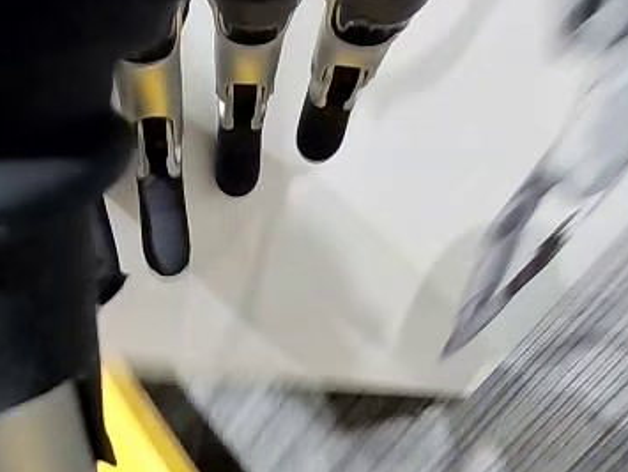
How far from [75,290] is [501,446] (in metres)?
0.54

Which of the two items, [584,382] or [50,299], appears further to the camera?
[584,382]

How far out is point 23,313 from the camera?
0.179 ft

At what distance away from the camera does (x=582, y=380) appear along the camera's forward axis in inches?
20.16

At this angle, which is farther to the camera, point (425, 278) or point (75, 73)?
point (425, 278)

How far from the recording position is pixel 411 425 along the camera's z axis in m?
0.57

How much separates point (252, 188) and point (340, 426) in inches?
19.59

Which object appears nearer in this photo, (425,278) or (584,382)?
(425,278)

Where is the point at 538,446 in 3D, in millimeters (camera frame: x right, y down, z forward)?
(195, 188, 516)

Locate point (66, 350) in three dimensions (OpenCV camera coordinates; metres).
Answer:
(-0.031, 0.014, 0.061)

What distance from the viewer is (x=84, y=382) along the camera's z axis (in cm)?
6.7

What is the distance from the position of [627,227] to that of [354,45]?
47.7 centimetres

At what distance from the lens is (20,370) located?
5.7cm

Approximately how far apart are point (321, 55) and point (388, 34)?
0.062ft

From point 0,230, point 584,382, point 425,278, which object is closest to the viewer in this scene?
point 0,230

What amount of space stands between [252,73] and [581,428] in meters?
0.49

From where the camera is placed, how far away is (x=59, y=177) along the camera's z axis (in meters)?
0.05

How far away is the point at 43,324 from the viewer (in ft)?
0.19

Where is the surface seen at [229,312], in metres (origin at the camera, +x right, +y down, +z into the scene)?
(-0.032, 0.028, 0.196)

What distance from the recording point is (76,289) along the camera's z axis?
6.0 cm

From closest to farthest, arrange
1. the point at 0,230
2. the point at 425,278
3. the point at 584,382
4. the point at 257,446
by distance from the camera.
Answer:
the point at 0,230
the point at 425,278
the point at 584,382
the point at 257,446

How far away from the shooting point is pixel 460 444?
543 millimetres

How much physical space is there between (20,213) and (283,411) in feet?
2.06
